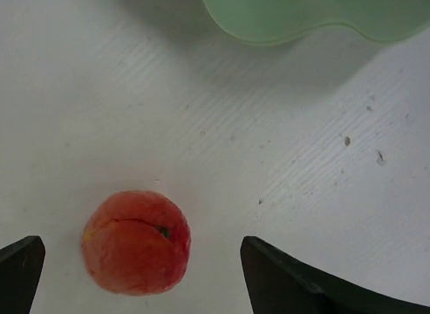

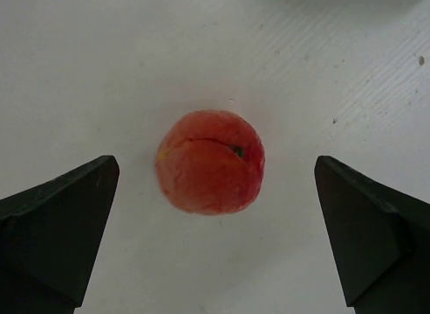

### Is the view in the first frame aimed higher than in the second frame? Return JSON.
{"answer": "yes"}

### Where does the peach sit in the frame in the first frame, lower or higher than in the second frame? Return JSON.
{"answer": "lower"}

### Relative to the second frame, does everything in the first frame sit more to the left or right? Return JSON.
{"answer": "left"}

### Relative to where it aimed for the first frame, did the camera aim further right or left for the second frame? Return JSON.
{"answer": "left"}

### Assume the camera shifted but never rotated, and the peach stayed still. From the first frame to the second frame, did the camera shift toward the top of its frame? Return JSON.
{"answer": "no"}

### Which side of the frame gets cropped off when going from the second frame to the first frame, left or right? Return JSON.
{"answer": "left"}

